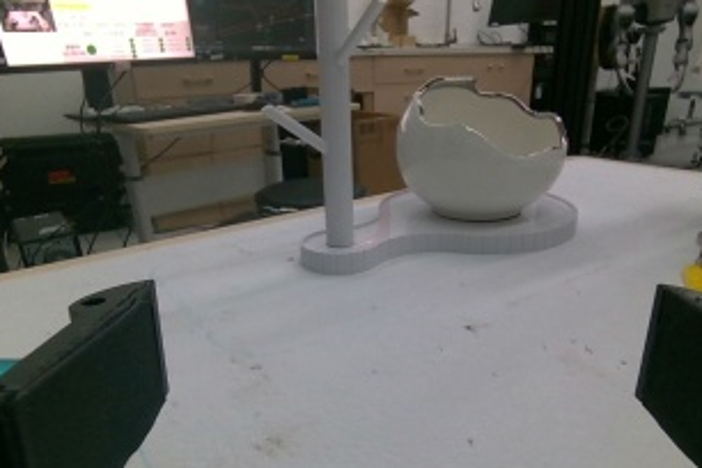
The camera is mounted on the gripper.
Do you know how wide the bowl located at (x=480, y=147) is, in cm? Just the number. 12.3
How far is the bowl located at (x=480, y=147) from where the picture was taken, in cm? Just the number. 35.0
